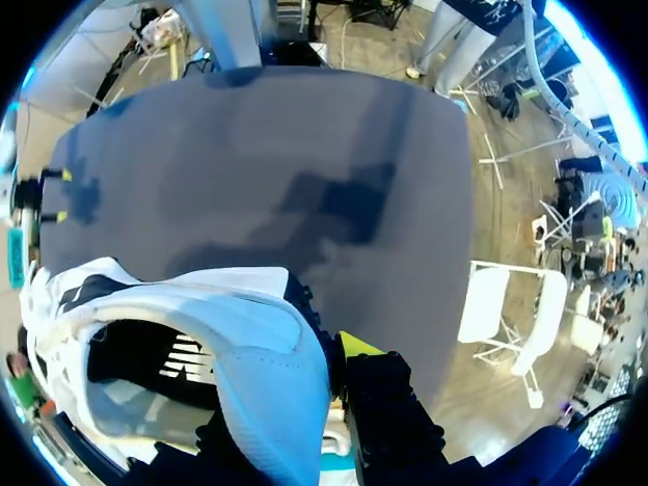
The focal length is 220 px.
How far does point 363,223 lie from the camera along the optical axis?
0.429 meters

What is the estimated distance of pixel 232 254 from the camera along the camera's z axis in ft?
1.335

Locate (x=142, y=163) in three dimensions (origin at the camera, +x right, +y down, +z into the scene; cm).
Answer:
(-44.5, -20.0, 37.7)

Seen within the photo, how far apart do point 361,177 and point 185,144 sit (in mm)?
400

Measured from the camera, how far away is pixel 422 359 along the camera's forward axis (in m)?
0.452

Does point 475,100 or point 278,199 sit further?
point 475,100

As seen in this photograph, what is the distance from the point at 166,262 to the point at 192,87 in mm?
441

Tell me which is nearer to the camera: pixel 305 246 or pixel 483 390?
pixel 305 246

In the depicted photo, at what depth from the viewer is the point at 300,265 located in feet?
1.376

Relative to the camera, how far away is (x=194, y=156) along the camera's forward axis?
0.392 metres

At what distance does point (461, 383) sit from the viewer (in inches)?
53.21

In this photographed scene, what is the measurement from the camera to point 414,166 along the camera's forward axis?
43.5cm

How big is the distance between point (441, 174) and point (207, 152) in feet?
1.730

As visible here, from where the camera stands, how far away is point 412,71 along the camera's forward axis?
119.8 cm

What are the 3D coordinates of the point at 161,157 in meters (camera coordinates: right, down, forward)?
(-0.380, -0.205, 0.382)

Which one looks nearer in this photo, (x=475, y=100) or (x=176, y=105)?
(x=176, y=105)

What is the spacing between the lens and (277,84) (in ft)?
1.317

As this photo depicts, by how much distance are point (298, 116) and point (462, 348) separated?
1.828 meters

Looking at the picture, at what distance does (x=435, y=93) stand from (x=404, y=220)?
1.254 feet

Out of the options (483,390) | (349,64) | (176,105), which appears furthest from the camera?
(483,390)

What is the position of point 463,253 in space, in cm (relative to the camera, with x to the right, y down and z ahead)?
(33.8, 2.4, 45.4)

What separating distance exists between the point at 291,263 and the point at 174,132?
16.56 inches

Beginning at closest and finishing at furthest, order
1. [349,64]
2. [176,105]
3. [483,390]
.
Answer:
[176,105] → [349,64] → [483,390]
